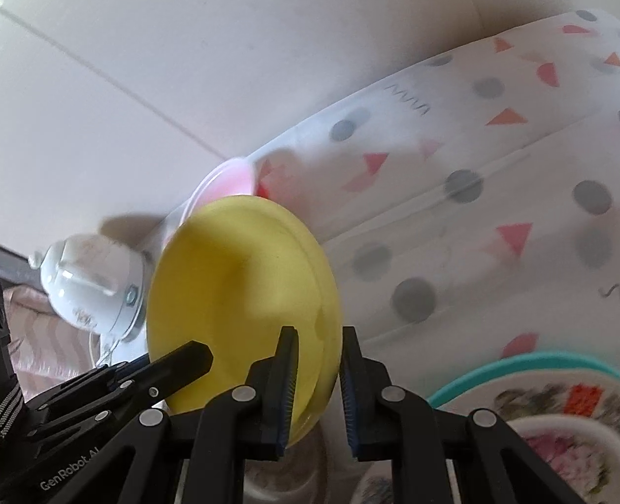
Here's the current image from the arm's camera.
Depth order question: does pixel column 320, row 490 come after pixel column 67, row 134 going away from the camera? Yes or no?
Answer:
no
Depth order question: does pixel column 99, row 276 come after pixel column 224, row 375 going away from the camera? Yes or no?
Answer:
yes
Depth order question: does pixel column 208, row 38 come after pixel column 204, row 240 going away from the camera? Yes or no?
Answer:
yes
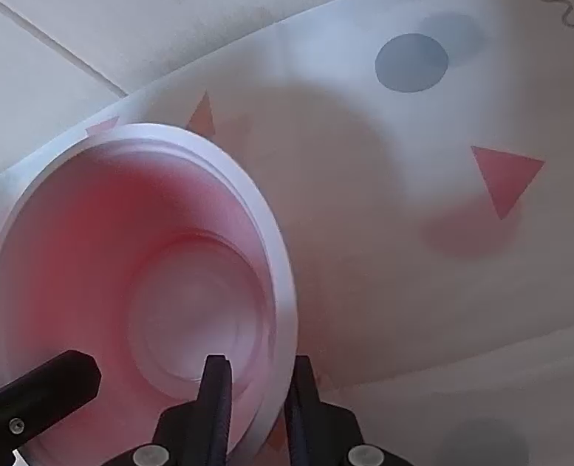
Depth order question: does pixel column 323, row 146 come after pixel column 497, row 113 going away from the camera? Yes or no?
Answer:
yes
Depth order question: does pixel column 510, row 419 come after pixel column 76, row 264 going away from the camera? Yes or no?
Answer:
no
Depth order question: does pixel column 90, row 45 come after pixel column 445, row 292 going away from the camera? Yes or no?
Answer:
yes
